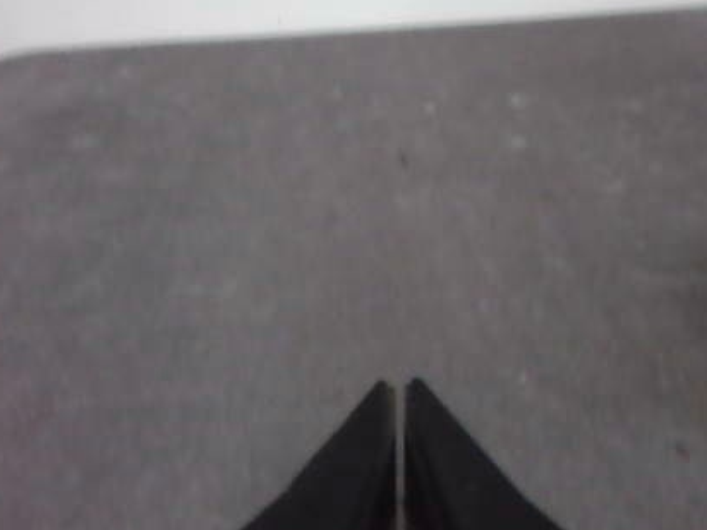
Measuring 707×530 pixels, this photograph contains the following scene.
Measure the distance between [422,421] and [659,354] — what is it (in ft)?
0.79

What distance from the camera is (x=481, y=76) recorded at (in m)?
0.59

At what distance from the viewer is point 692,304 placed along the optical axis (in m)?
0.34

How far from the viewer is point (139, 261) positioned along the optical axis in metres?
0.40

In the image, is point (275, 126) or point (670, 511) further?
point (275, 126)

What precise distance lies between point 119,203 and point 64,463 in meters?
0.19

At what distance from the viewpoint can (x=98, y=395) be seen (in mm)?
323

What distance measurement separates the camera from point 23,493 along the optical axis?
28.5 cm

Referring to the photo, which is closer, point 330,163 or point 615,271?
point 615,271

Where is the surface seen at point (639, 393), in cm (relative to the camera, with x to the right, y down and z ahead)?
(11.0, 5.0, 30.0)

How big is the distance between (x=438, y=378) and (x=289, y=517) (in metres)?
0.23

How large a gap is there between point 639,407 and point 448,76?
1.177 feet

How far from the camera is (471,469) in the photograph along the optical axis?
9.3 centimetres

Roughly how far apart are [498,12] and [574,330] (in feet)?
1.45

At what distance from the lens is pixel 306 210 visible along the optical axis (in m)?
0.43

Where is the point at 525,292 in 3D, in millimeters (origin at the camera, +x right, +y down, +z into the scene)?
(80, 13, 359)

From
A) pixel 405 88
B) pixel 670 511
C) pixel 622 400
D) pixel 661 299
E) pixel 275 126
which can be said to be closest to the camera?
pixel 670 511

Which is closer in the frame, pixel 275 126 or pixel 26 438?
pixel 26 438

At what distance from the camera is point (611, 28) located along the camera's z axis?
0.66 meters

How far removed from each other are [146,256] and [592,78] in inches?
14.01

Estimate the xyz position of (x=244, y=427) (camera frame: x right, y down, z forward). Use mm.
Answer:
(-41, 61, 302)

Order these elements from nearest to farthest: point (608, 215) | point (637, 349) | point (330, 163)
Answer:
point (637, 349) → point (608, 215) → point (330, 163)

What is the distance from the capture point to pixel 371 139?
1.650 ft
